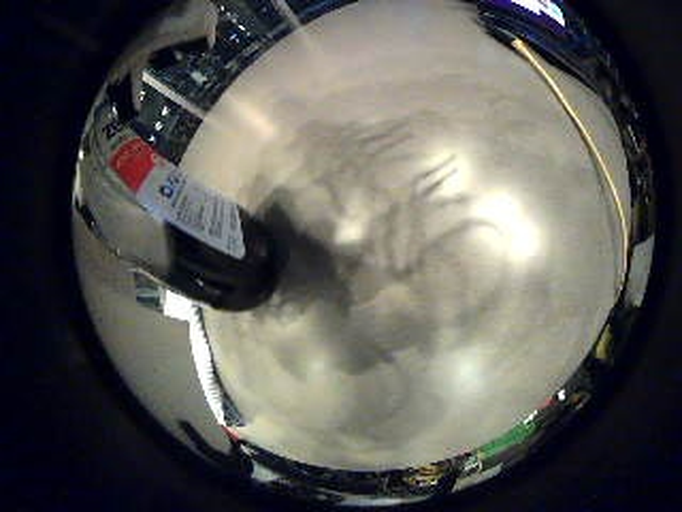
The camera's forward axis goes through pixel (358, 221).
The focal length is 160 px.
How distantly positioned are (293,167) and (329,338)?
13.0 centimetres

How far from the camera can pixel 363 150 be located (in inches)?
4.25

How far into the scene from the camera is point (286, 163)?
13.1cm

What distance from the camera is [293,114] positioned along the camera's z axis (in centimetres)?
15.0

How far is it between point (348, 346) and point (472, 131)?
0.158 metres

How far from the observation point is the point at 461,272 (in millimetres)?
72

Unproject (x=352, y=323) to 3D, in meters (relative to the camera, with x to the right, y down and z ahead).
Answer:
(-0.005, 0.064, 0.082)

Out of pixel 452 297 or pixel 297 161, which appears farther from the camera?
pixel 297 161

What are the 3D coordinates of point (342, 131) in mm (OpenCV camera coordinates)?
(-15, -65, 119)

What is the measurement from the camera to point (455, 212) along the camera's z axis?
80 millimetres

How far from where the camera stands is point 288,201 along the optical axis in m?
0.118

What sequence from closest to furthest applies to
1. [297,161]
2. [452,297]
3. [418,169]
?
1. [452,297]
2. [418,169]
3. [297,161]

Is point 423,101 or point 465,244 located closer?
point 465,244

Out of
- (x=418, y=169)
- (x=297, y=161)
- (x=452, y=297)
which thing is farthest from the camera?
(x=297, y=161)

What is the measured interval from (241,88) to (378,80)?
420 mm

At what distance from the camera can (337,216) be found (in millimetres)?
102

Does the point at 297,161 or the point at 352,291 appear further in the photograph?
the point at 297,161

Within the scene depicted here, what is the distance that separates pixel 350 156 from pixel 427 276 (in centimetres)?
9.0

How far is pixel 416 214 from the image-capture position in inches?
3.41

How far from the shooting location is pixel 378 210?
0.310ft

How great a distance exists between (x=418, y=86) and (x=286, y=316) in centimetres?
20.8

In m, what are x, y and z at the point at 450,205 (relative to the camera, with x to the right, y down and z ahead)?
(0.049, -0.004, 0.082)

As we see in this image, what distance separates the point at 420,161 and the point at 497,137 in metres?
0.059
